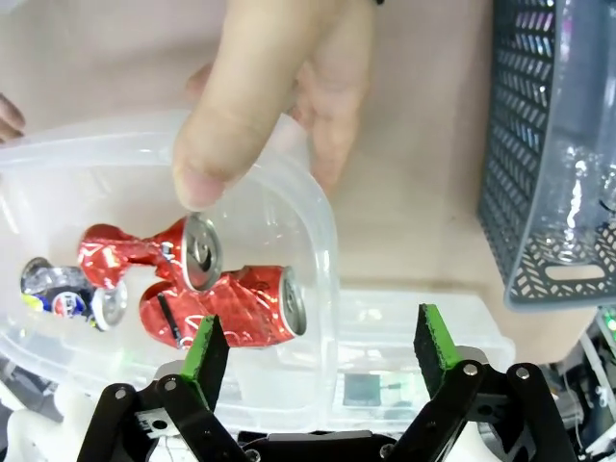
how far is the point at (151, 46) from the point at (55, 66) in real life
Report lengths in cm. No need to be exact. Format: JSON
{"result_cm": 14}

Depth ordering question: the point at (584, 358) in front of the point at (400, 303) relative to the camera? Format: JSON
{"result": false}

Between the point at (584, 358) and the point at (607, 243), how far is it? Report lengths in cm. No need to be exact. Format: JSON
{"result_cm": 232}

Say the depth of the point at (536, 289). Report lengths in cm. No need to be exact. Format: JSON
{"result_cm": 27}

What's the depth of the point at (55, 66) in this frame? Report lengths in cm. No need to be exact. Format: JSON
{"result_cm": 29}

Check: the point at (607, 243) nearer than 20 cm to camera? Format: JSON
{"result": false}

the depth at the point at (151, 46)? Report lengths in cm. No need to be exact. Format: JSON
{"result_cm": 28}

